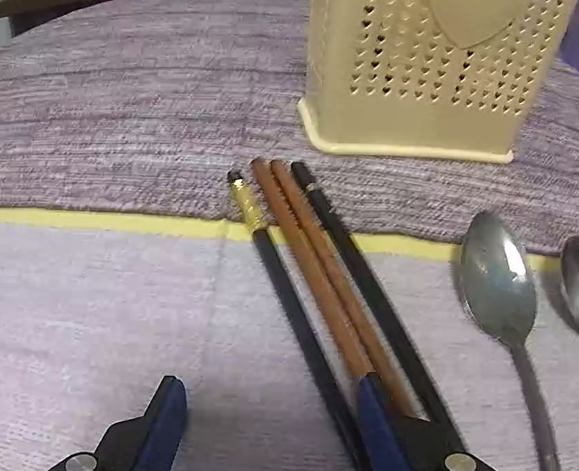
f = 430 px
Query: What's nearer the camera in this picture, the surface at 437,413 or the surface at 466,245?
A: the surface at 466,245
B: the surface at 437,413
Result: B
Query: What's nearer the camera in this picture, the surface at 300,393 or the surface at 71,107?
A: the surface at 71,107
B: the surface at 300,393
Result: B
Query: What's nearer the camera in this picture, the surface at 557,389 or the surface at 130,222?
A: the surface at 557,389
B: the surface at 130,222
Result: A
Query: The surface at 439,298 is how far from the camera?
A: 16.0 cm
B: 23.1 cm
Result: A
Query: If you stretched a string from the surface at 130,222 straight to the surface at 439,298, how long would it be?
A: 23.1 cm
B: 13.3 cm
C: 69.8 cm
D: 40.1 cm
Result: B
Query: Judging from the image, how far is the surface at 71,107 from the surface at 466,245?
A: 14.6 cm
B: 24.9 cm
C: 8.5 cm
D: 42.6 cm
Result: B
